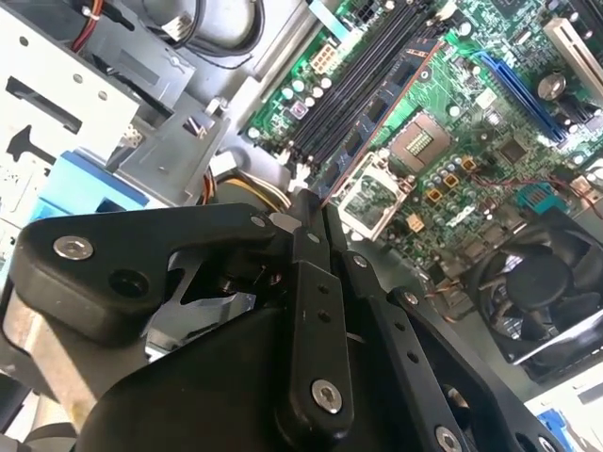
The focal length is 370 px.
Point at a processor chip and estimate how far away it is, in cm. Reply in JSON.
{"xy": [421, 140], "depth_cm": 30.9}
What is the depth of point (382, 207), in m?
0.339
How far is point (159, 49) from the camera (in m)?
0.231
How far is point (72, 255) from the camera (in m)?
0.068
